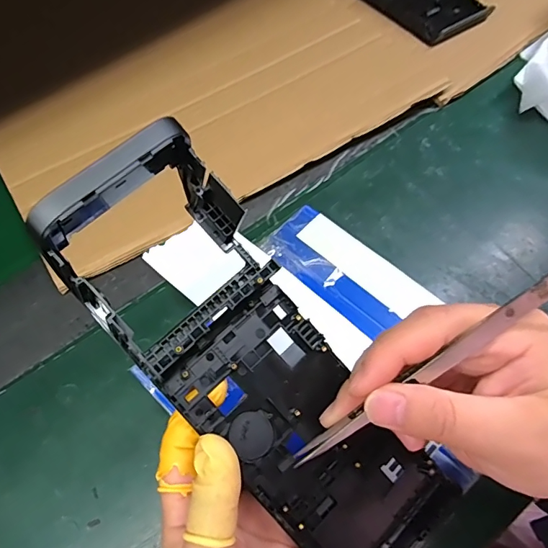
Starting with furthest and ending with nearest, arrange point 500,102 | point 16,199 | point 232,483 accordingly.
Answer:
point 500,102
point 16,199
point 232,483

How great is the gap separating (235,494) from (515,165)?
37.3 centimetres

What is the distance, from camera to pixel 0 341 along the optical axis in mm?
292

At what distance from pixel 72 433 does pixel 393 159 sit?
0.335 m

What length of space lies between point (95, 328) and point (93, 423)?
0.226ft

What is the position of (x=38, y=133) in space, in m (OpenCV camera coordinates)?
(-0.223, -0.131, 0.407)

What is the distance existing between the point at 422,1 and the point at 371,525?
0.494 metres

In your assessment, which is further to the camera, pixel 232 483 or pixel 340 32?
pixel 340 32

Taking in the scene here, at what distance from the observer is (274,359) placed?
20.8 cm

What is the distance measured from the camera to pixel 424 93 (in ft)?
1.381

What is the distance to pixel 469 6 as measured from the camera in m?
0.499

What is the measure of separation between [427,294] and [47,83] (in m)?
0.417

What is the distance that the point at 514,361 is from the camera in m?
0.171

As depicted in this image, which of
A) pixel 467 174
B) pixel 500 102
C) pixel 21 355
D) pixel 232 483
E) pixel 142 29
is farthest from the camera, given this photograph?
pixel 142 29

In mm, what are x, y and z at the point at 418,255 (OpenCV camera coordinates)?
(109, -12, 355)

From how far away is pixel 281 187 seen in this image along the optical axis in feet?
1.241

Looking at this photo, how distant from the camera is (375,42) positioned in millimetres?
466

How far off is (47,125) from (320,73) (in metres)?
0.264

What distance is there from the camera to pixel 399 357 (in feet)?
0.556

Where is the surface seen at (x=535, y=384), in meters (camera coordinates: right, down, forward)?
(0.093, 0.041, 0.168)

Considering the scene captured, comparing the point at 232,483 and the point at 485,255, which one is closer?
the point at 232,483

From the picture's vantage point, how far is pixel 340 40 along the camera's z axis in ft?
1.523

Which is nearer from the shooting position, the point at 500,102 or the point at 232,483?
the point at 232,483
